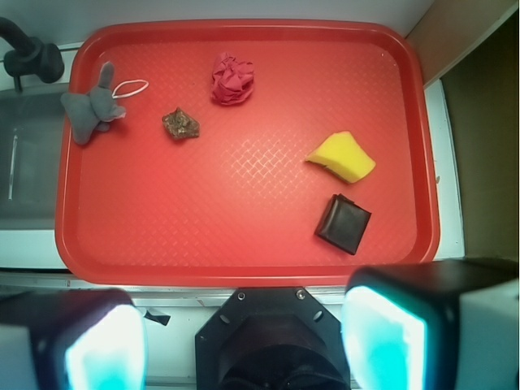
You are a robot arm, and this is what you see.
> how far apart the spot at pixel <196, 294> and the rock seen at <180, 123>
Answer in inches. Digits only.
7.0
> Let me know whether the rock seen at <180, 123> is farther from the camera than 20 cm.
Yes
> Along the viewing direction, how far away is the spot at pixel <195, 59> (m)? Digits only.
0.307
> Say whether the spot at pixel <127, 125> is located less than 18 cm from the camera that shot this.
No
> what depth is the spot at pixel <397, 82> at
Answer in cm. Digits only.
31.0
